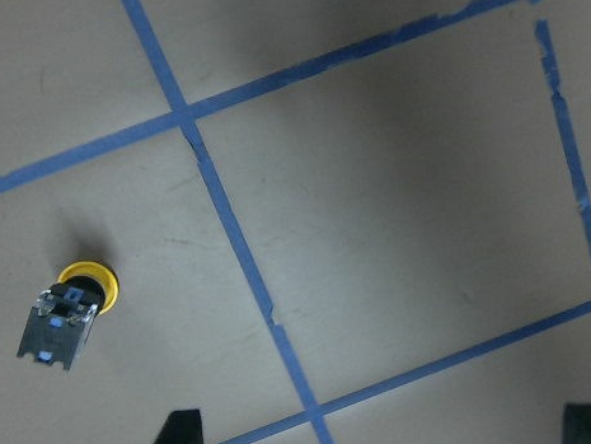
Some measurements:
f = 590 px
the surface at 587,200 camera distance ... 41.6 cm
depth reading for the surface at 373,93 ... 38.5 cm
estimated depth of the surface at 24,406 ... 43.3 cm
